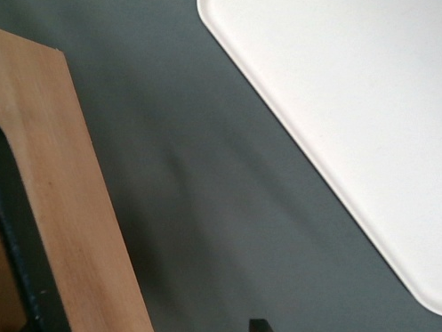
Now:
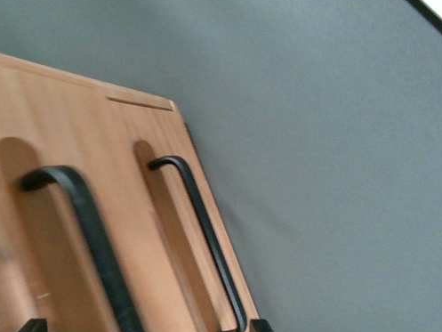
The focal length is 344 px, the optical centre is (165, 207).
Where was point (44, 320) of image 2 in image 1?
on the gripper
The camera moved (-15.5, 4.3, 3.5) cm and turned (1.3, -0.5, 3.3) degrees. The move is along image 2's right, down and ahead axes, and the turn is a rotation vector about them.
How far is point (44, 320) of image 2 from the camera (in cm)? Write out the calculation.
Match in image 1: it moves with the camera, so can't triangulate
Depth ≈ 14.0 cm
